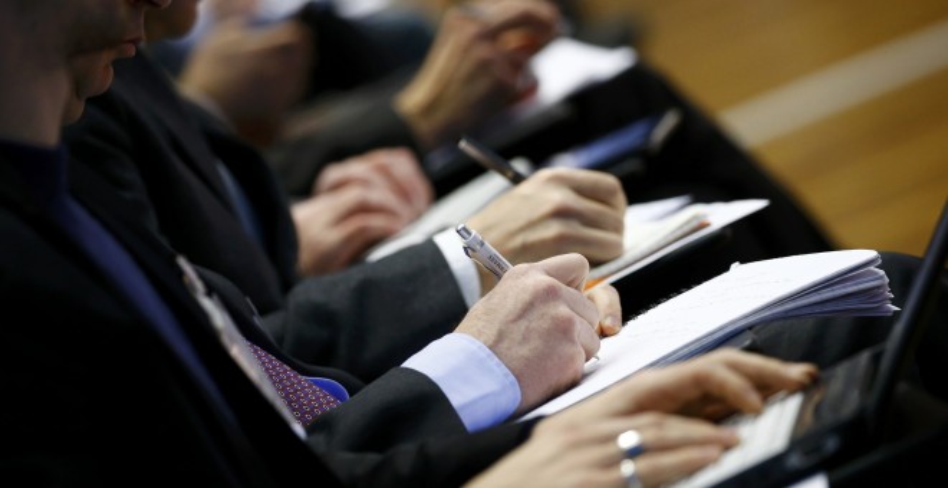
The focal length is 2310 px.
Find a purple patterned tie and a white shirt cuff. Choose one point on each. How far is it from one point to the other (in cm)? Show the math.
Purple patterned tie: pixel (295, 388), depth: about 155.6 cm
White shirt cuff: pixel (470, 379), depth: about 150.1 cm
Offset in the image plane: about 11.9 cm
Depth offset = 155.6 - 150.1 = 5.5 cm
Distance = sqrt(offset in the image plane^2 + depth offset^2) = sqrt(11.9^2 + 5.5^2) = 13.1 cm
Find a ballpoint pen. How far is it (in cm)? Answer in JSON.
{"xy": [497, 267], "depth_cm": 163.4}
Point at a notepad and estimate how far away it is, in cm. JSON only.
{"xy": [734, 313], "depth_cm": 148.1}
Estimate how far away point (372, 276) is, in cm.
179.3
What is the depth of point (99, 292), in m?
1.300
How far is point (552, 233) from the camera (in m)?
1.760
